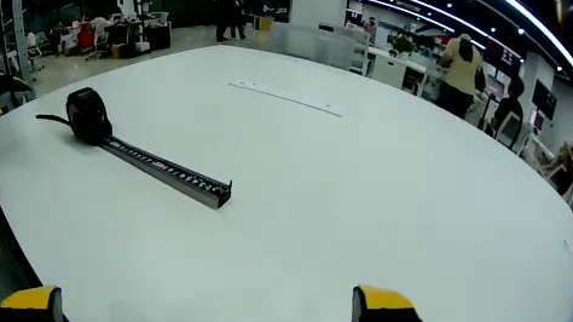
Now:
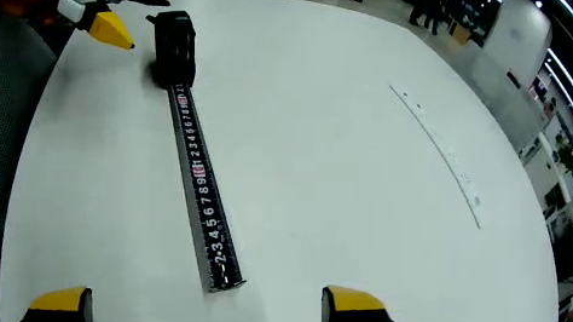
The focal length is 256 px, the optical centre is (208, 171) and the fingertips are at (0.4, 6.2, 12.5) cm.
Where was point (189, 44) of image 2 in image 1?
[101, 109]
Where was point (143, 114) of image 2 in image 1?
[92, 164]
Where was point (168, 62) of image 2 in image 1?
[89, 127]
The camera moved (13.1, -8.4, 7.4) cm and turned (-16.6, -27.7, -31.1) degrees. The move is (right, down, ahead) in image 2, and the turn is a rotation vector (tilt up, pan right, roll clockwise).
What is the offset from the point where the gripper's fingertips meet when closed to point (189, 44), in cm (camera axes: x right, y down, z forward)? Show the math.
Match in image 1: (101, 109)
Lens distortion: significant, but it mostly cancels in the depth
With the camera's turn undone = (101, 109) rotated by (16.6, 27.7, 31.1) degrees = (293, 11)
Disparity in x = 293 - 189 = 104 px
Pixels from centre = 293 - 208 = 85 px
Depth = (focal length × move right - pixels from centre × move ahead) / disparity = (256 × 13.1 - 85 × 7.4) / 104 = (3353.6 - 629) / 104 = 2724.6 / 104 = 26.2 cm
Right of the camera ≈ -2.2 cm
Down from the camera ≈ -14.3 cm
Offset = (right, down, depth) - fingertips = (-2.2, -14.3, 26.2) - (0.4, 6.2, 12.5) = (-2.6, -20.5, 13.7) cm
Between the fingers? no
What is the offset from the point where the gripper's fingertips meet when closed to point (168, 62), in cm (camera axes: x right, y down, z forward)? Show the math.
Match in image 1: (89, 127)
Lens distortion: significant, but it mostly cancels in the depth
With the camera's turn undone = (89, 127) rotated by (16.6, 27.7, 31.1) degrees = (271, 27)
Disparity in x = 271 - 168 = 103 px
Pixels from centre = 271 - 208 = 63 px
Depth = (focal length × move right - pixels from centre × move ahead) / disparity = (256 × 13.1 - 63 × 7.4) / 103 = (3353.6 - 466.2) / 103 = 2887.4 / 103 = 28.0 cm
Right of the camera ≈ -4.8 cm
Down from the camera ≈ -12.9 cm
Offset = (right, down, depth) - fingertips = (-4.8, -12.9, 28.0) - (0.4, 6.2, 12.5) = (-5.2, -19.1, 15.5) cm
Between the fingers? no
